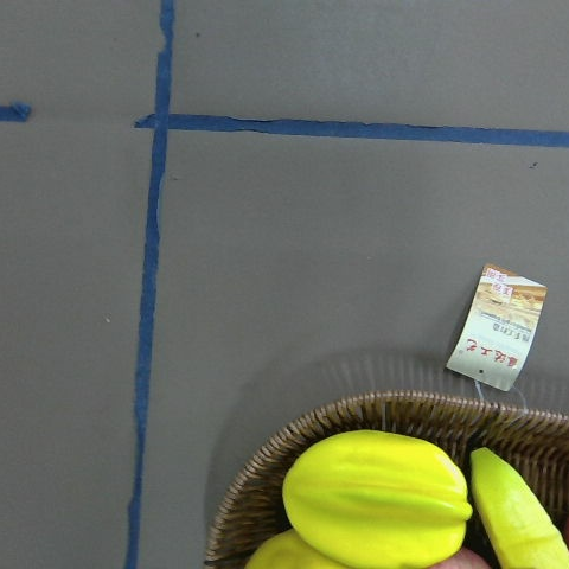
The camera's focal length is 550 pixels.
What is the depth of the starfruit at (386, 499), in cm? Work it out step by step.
True span ≈ 10.0 cm
Endpoints: (283, 499), (466, 499)
Span in the image = 466 - 283 = 183 px
Distance from the camera = focal length × true span / span in the image = 550 × 10.0 / 183 = 30.1 cm
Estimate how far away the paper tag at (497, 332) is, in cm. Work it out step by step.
True span ≈ 7.1 cm
Endpoints: (479, 380), (519, 277)
Span in the image = √((519 - 479)² + (380 - 277)²) = 110 px
Distance from the camera = focal length × true span / span in the image = 550 × 7.1 / 110 = 35.5 cm
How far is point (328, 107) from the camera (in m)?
0.36
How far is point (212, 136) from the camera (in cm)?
36.0
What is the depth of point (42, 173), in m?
0.36
